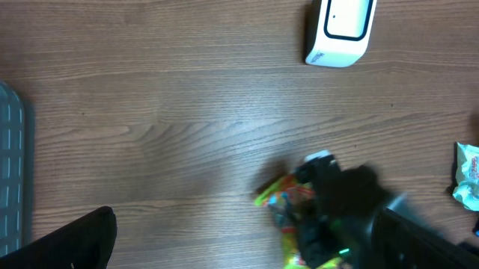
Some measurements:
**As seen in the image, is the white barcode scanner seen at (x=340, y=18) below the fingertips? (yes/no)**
No

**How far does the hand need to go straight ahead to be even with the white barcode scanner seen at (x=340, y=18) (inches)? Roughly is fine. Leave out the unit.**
14

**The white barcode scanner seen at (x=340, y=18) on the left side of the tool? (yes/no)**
No

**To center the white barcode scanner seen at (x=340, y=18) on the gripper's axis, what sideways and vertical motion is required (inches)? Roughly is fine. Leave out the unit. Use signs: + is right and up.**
6, 3

